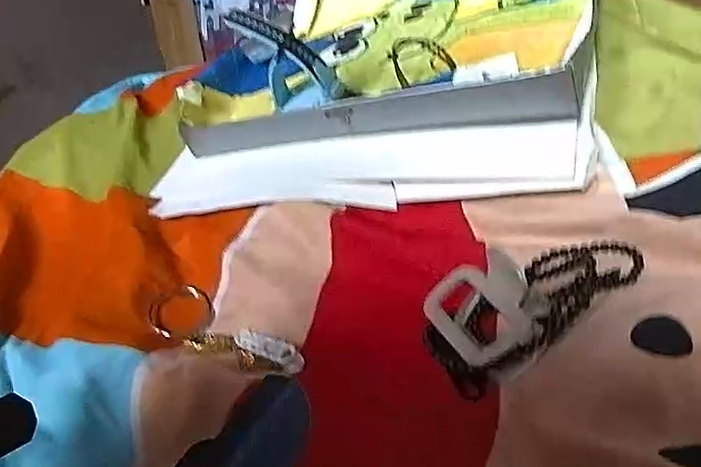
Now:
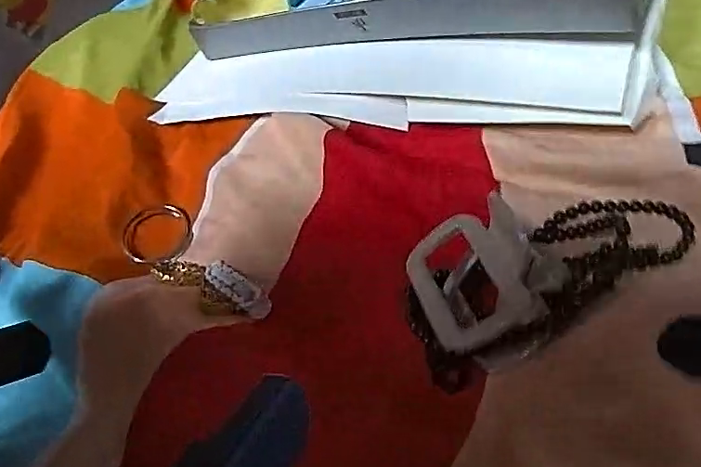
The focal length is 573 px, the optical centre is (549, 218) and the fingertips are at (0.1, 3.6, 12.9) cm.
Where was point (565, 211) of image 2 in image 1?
[540, 257]
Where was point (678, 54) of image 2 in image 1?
[610, 125]
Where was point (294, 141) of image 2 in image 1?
[300, 224]
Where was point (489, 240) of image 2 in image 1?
[488, 281]
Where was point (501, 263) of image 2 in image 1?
[502, 296]
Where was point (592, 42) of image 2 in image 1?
[543, 123]
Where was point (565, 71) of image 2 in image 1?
[524, 149]
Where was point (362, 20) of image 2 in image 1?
[349, 118]
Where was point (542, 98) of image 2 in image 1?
[508, 173]
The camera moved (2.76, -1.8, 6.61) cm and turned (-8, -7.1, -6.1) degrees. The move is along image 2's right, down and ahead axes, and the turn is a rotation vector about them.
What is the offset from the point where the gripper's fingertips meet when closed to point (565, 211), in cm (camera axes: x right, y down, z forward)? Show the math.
In image 1: (540, 257)
Lens distortion: small
Without the rotation = (540, 257) rotated by (8, 7.1, 6.1) degrees = (611, 180)
Parallax in x = 611 - 565 = 46 px
Pixels from centre = 611 - 549 = 62 px
Depth = (focal length * move right - pixels from centre * move ahead) / parallax = (573 * 2.76 - 62 * 6.61) / 46 = (1581.48 - 409.82) / 46 = 1171.66 / 46 = 25.5 cm
Right of the camera = (x - centre x) * depth / focal length = (565 - 549) * 25.5 / 573 = 0.7 cm
Down from the camera = (y - centre y) * depth / focal length = (211 - 218) * 25.5 / 573 = -0.3 cm
Offset = (right, down, depth) - fingertips = (0.7, -0.3, 25.5) - (0.1, 3.6, 12.9) = (0.6, -3.9, 12.6) cm
Between the fingers? no
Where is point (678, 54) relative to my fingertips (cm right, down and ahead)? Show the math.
In image 1: (610, 125)
Lens distortion: too large to triangulate
Depth ~ 29.8 cm
Right of the camera ~ 7.0 cm
Down from the camera ~ -9.0 cm
Offset = (right, down, depth) - fingertips = (7.0, -9.0, 29.8) - (0.1, 3.6, 12.9) = (6.9, -12.6, 16.9) cm
Between the fingers? no
